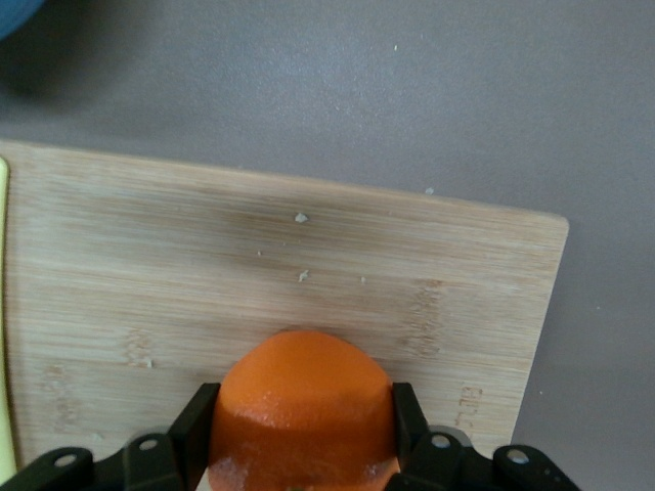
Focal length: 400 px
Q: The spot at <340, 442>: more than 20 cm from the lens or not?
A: No
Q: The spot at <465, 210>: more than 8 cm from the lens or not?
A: Yes
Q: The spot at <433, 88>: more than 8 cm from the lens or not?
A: Yes
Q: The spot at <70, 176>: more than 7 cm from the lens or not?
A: Yes
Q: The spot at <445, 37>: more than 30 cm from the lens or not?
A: No
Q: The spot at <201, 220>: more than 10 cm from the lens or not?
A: Yes
